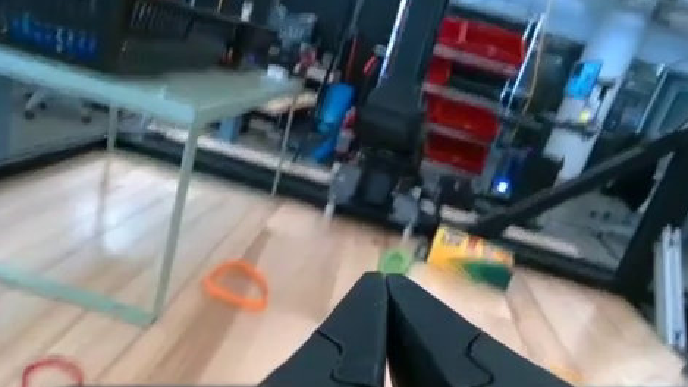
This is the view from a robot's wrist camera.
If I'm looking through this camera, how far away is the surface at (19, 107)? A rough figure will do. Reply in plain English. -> The depth is 3.2 m.
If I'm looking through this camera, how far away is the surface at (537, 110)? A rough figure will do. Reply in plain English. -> The depth is 3.8 m.
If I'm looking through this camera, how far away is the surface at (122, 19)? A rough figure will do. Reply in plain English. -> The depth is 0.3 m.
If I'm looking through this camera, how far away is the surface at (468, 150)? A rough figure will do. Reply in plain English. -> The depth is 3.8 m.
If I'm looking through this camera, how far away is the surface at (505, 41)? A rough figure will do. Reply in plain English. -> The depth is 3.8 m.
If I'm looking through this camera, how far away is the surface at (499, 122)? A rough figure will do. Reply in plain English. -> The depth is 3.7 m.
